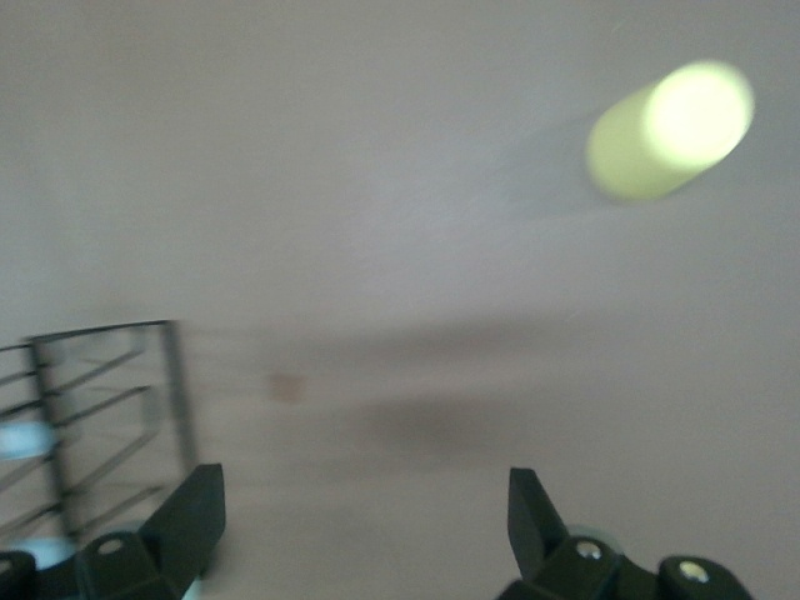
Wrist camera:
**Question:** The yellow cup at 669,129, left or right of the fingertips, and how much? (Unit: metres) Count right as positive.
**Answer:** 0.16

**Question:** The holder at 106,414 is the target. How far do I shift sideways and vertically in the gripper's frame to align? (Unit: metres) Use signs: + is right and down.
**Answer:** -0.24, 0.07

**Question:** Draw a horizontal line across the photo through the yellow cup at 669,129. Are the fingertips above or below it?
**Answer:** below

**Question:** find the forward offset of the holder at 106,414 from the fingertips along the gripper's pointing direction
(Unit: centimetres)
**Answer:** 25

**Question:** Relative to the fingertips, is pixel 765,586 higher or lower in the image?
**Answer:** lower

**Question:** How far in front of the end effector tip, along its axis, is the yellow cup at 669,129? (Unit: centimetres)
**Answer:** 13

